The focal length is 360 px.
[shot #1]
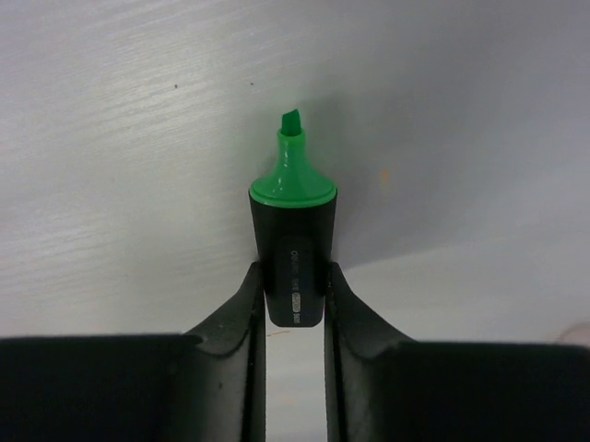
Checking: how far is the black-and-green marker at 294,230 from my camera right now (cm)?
11 centimetres
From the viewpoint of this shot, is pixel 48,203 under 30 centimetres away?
yes
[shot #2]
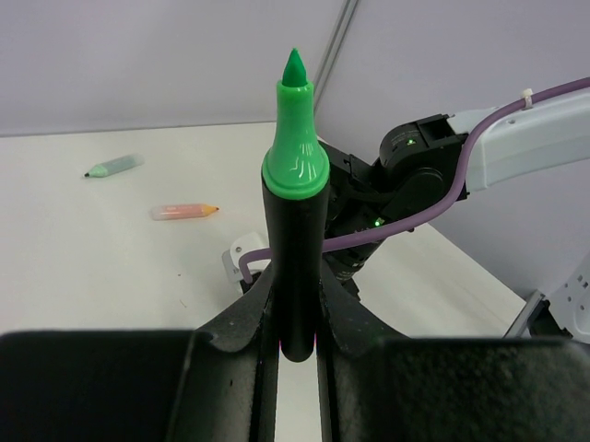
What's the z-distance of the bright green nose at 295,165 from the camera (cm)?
8 centimetres
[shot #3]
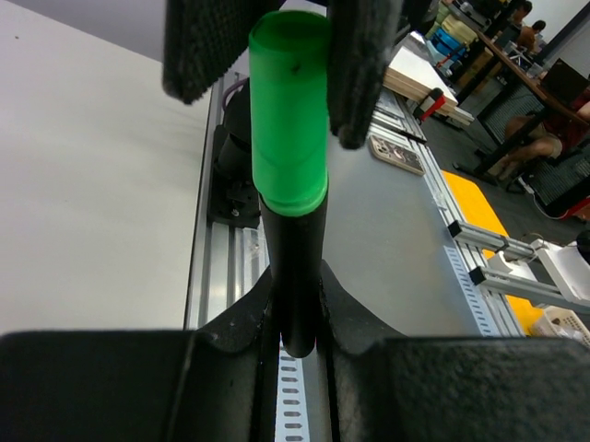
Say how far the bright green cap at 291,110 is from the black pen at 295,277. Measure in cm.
5 centimetres
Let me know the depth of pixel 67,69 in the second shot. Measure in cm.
58 centimetres
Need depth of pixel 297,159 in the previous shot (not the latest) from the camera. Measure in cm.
8 centimetres
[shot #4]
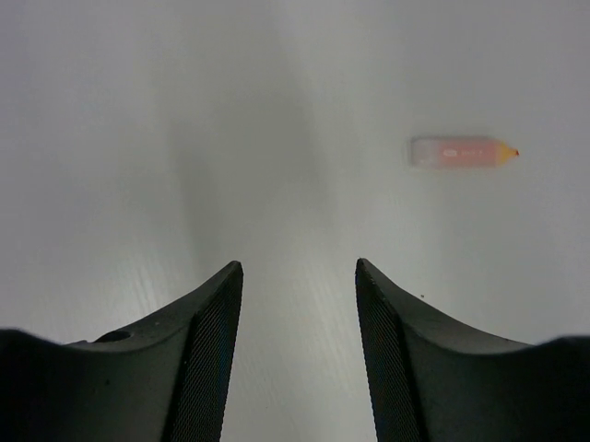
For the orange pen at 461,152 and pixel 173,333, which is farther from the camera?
the orange pen at 461,152
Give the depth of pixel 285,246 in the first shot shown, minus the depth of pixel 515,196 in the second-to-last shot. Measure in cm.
-346 centimetres
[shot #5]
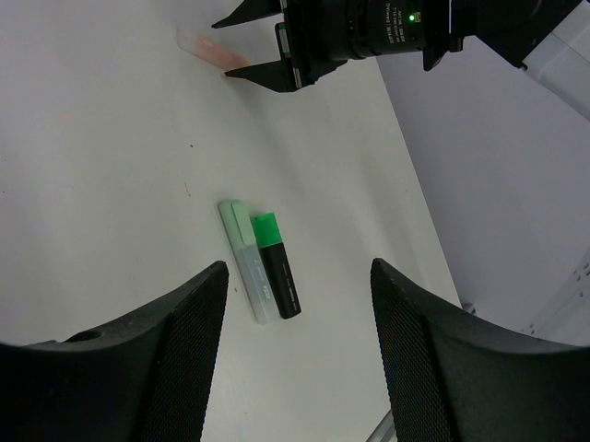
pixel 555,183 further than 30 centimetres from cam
yes
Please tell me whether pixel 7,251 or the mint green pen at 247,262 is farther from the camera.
the mint green pen at 247,262
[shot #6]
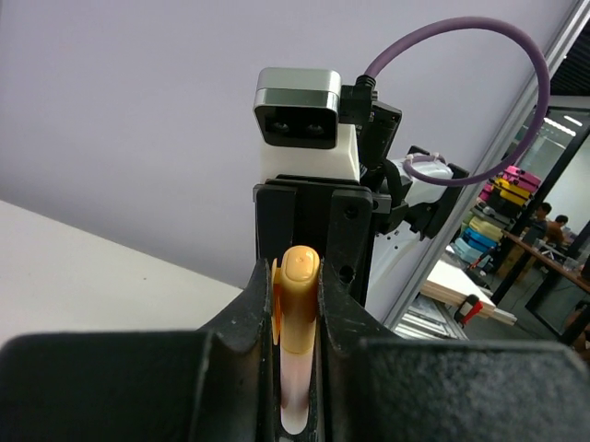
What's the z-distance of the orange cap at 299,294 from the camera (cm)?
13 centimetres
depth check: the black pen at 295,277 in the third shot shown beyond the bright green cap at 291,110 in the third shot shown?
yes
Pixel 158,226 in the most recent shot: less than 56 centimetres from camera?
no
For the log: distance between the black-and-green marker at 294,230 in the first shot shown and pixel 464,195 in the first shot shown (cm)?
6 centimetres
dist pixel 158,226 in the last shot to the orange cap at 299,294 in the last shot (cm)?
77 centimetres
